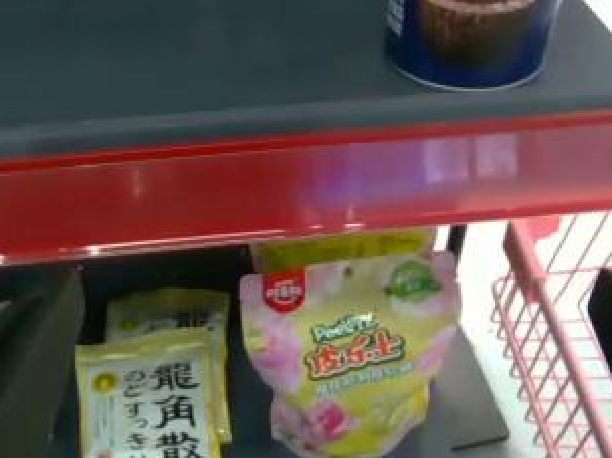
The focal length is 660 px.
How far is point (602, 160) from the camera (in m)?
0.264
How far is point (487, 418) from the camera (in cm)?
121.6
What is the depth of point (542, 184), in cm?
26.5
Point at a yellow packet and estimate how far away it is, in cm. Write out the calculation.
Location: (152, 452)
Edge pixels: (81, 437), (211, 422)
Size in the image = sqrt((211 - 81)**2 + (437 - 422)**2) = 131 px
Physical size ~ 12.1 cm
Depth = focal length * physical size / size in the image = 660 * 12.1 / 131 = 61.0 cm
